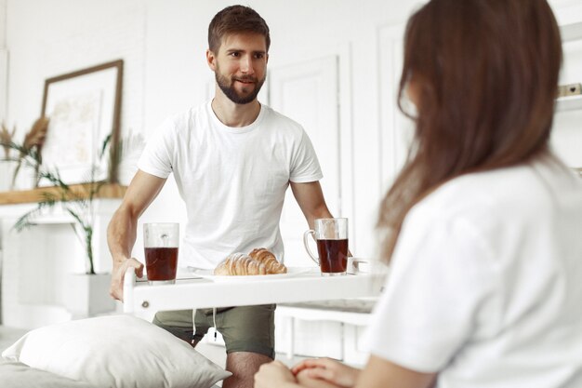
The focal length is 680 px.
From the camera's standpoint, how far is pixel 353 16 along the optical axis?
4258 mm

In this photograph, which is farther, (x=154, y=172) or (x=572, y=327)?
(x=154, y=172)

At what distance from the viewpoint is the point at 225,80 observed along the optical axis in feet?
7.08

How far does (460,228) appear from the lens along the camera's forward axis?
0.65 meters

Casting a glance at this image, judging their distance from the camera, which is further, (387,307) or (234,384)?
(234,384)

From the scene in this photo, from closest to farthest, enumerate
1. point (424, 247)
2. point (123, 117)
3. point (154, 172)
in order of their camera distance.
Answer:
point (424, 247) < point (154, 172) < point (123, 117)

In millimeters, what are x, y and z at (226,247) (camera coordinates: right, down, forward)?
(-207, 172, 2166)

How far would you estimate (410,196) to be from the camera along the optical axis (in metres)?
0.78

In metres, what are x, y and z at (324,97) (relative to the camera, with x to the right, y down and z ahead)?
(0.21, -0.62, 4.36)

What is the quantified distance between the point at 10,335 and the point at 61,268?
0.78m

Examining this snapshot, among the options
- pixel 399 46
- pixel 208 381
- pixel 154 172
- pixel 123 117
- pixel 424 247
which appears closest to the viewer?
pixel 424 247

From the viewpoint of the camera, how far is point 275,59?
15.1 feet

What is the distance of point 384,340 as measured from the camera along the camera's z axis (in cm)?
68

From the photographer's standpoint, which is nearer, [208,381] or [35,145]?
[208,381]

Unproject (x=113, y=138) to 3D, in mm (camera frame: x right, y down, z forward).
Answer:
(-1448, -456, 5535)

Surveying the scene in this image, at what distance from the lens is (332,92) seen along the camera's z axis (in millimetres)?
4312

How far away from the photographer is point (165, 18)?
5340 millimetres

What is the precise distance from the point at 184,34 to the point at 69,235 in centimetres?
212

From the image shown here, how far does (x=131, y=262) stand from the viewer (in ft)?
4.98

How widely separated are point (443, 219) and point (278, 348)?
157 inches

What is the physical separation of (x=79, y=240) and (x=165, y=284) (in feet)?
14.6

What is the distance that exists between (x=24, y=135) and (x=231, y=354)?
5214 mm

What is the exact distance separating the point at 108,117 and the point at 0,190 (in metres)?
1.71
